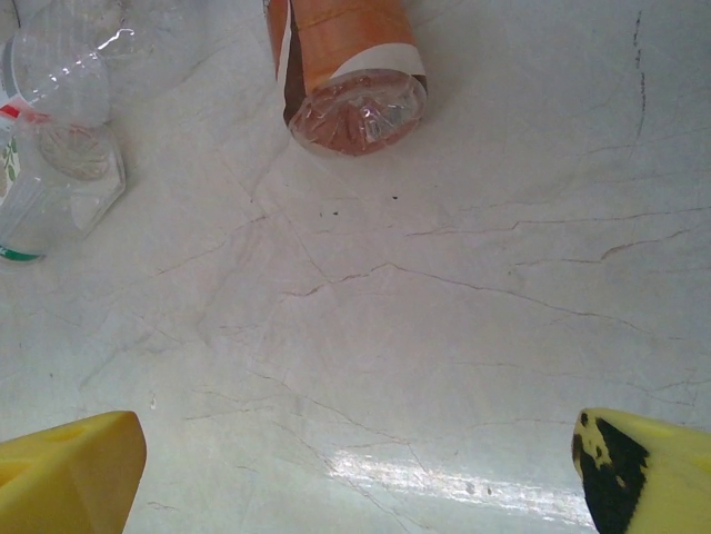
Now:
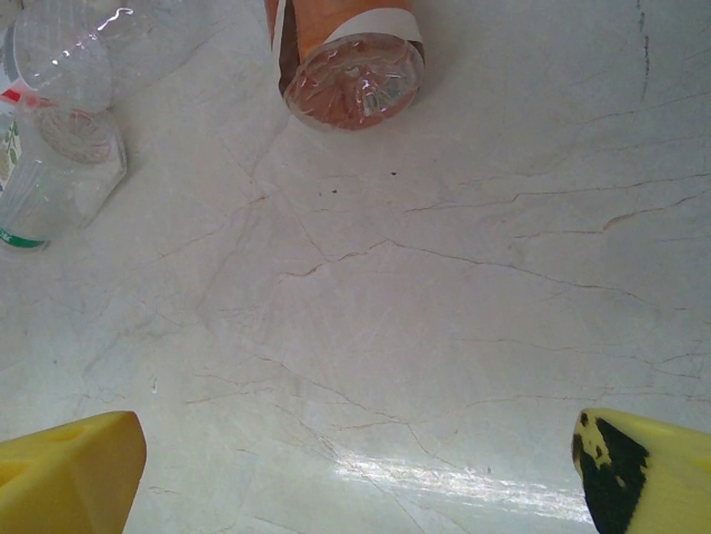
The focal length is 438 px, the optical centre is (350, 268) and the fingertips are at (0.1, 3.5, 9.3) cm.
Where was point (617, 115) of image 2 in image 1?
[614, 148]
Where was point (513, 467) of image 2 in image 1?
[513, 490]
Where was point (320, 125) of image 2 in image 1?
[324, 151]
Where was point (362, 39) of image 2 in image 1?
[367, 75]
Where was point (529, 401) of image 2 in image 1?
[528, 424]
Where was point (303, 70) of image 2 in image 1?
[309, 103]
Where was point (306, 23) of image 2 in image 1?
[312, 58]
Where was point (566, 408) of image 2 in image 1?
[564, 432]
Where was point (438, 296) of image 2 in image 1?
[438, 320]
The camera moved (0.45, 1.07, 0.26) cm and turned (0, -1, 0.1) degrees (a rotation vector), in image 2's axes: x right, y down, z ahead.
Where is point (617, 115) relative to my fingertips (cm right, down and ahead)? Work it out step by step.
Same point in image 1: (614, 148)
Lens distortion: small
Corrected for the turn = (614, 148) rotated by (0, 1, -0.1) degrees = (624, 146)
Disparity in y = 146 - 115 = 31 px
Pixels from centre = 146 - 268 = -122 px
Depth = (focal length · move down - pixels from centre · move ahead) / disparity = (438 · 1.07 - (-122) · 0.26) / 31 = (468.66 - (-31.72)) / 31 = 500.38 / 31 = 16.1 cm
Right of the camera = (x - centre x) · depth / focal length = (617 - 350) · 16.1 / 438 = 9.8 cm
Down from the camera = (y - centre y) · depth / focal length = (115 - 268) · 16.1 / 438 = -5.6 cm
From the fingertips = (right, down, depth) - fingertips = (9.8, -5.6, 16.1) - (0.1, 3.5, 9.3) = (9.7, -9.1, 6.8) cm
Between the fingers? no
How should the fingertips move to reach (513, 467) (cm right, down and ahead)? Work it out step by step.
Same point in image 1: (513, 490)
Lens distortion: small
Corrected for the turn = (513, 490) rotated by (0, 1, -0.1) degrees = (522, 491)
Disparity in y = 491 - 467 = 24 px
Pixels from centre = 491 - 268 = 223 px
Depth = (focal length · move down - pixels from centre · move ahead) / disparity = (438 · 1.07 - 223 · 0.26) / 24 = (468.66 - 57.98) / 24 = 410.68 / 24 = 17.1 cm
Right of the camera ≈ 6.5 cm
Down from the camera ≈ 7.9 cm
From the fingertips = (right, down, depth) - fingertips = (6.5, 7.9, 17.1) - (0.1, 3.5, 9.3) = (6.4, 4.4, 7.8) cm
Between the fingers? no
